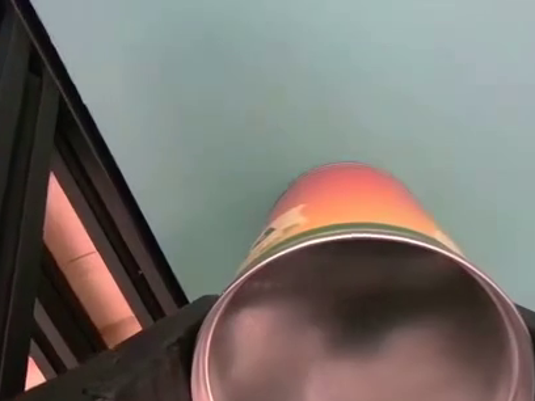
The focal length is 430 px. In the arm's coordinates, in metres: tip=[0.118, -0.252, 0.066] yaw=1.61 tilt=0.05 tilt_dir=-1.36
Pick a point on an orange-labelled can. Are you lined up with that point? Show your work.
Orange-labelled can: pixel (362, 342)
Where the gripper would land: (351, 314)
Gap right in the image: about 0.002 m
Gap up in the image: about 0.002 m
Image right, in the arm's axes = (cos(yaw), sin(yaw)) = (cos(1.61), sin(1.61)) = (-0.039, 0.999)
Image up, in the arm's axes = (-sin(yaw), cos(yaw)) = (-0.999, -0.039)
Move = gap right * image right + gap up * image up = 0.002 * (-0.039, 0.999) + 0.002 * (-0.999, -0.039) = (-0.002, 0.002) m
Target = tip + move = (0.118, -0.252) + (-0.002, 0.002) = (0.116, -0.250) m
Length of the move = sqrt((-0.002)^2 + 0.002^2) = 0.003 m
Lined up (within 0.02 m)? 0.003 < 0.02, so yes
